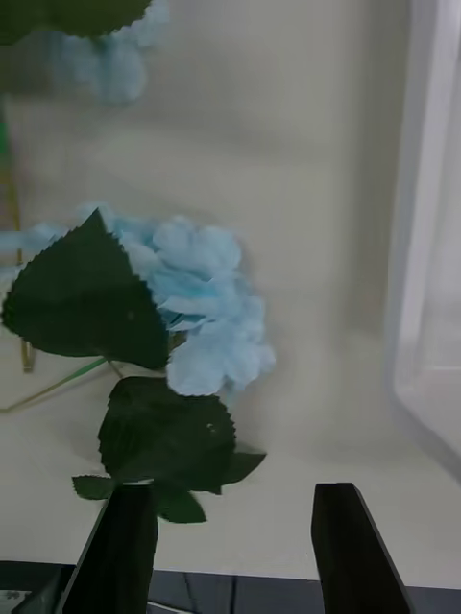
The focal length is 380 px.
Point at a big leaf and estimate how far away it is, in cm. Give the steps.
Position in the image: (141, 427)
Edges: (99, 431), (233, 424)
Span in pixels = √((233 - 99)² + (431 - 424)²) = 134 px
True span ≈ 8.5 cm
Distance from the camera = focal length · true span / span in pixels = 380 · 8.5 / 134 = 24.1 cm
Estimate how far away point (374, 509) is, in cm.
30.8
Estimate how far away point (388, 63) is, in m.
0.213
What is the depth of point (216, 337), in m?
0.212
